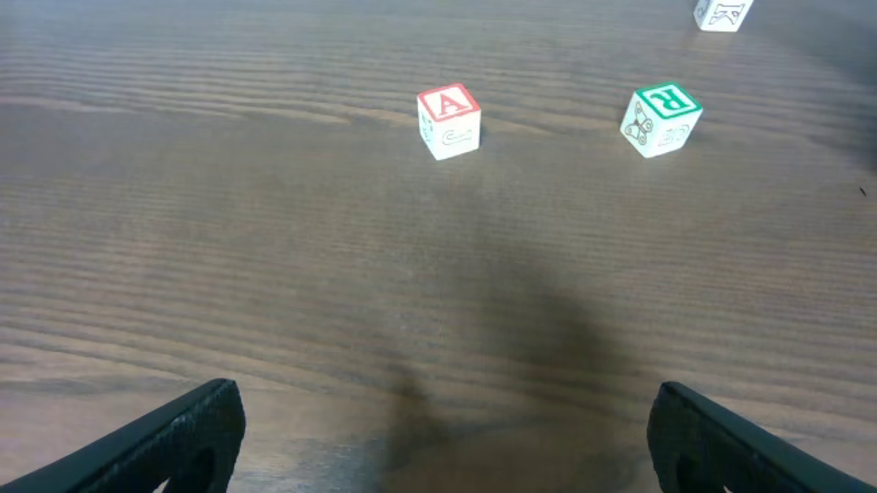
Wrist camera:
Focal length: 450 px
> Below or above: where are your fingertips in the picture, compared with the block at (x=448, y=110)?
below
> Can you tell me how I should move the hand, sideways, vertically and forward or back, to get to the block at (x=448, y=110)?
right 0.004 m, then up 0.030 m, then forward 0.196 m
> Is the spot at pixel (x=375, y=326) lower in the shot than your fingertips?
no
